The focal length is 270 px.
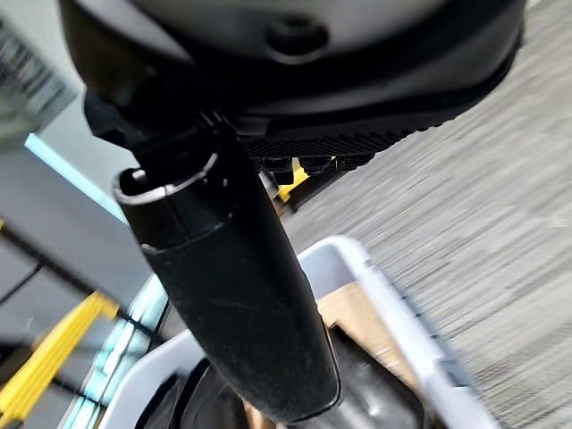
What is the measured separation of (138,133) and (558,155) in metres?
1.22

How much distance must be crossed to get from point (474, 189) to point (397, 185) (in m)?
0.37

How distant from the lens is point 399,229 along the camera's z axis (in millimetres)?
1102

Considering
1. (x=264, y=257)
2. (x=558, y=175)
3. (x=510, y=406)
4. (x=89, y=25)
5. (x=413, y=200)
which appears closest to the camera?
(x=89, y=25)

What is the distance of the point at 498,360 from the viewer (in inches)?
23.23

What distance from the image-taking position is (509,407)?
1.714 ft

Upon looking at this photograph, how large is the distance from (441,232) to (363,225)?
37.6 cm

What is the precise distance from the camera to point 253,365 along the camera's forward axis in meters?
0.07

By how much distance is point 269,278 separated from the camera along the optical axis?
0.06m

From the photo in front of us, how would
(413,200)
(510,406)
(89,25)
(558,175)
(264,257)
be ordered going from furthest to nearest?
(413,200) → (558,175) → (510,406) → (264,257) → (89,25)

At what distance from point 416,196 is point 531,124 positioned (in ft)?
1.56

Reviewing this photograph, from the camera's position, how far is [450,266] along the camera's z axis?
32.69 inches

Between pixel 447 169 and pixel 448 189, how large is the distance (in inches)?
5.85

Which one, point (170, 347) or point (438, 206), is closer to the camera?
point (170, 347)

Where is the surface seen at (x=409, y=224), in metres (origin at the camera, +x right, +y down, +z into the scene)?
(0.493, -0.001, 1.080)

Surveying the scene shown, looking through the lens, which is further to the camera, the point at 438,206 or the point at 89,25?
the point at 438,206

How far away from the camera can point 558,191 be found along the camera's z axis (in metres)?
0.78

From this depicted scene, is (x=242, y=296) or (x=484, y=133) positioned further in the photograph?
(x=484, y=133)

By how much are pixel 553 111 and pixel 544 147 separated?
219 millimetres

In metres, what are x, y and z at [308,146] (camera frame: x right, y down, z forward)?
(0.006, -0.020, 0.068)

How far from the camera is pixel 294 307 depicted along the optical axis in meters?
0.07

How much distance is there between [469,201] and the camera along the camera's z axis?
964 mm

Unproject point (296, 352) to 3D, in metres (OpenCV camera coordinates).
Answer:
(0.003, 0.035, 0.075)
